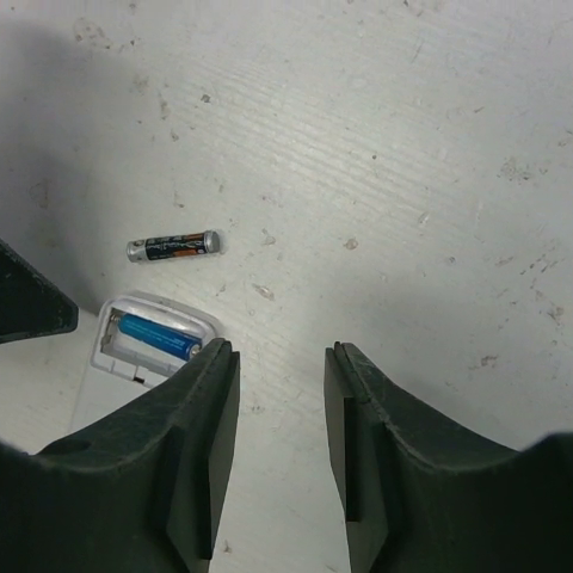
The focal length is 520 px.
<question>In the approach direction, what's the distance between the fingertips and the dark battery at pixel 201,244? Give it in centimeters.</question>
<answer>8.1</answer>
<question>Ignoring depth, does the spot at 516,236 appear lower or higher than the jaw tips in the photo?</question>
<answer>Higher</answer>
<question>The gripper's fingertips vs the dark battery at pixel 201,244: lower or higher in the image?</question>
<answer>Lower</answer>
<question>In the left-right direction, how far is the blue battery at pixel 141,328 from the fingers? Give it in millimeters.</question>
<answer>left 65</answer>
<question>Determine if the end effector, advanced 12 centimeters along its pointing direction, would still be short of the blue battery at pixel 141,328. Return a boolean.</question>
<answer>False</answer>
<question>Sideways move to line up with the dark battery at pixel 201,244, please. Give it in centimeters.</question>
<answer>left 3.7</answer>
